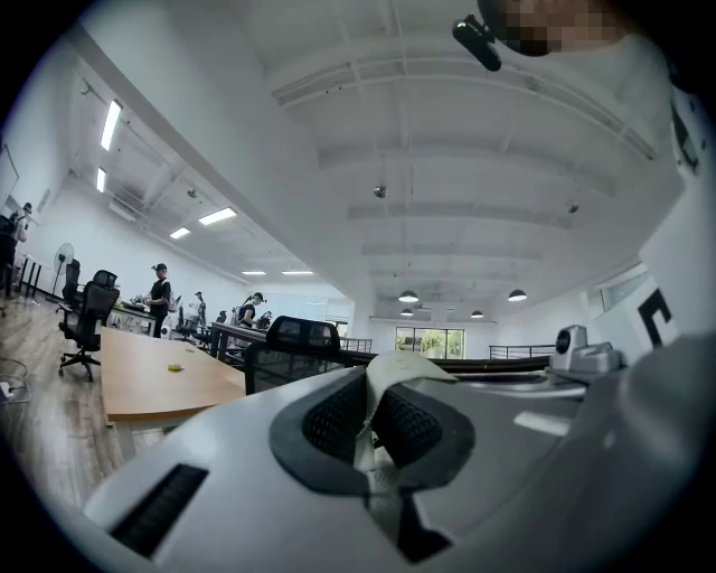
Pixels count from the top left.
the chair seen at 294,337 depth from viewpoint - 2.6 feet
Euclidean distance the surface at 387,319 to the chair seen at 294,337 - 18.5 feet
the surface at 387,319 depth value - 20.2 feet
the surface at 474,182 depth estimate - 7.9 feet
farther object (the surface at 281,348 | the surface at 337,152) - the surface at 337,152
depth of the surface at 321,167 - 7.8 feet
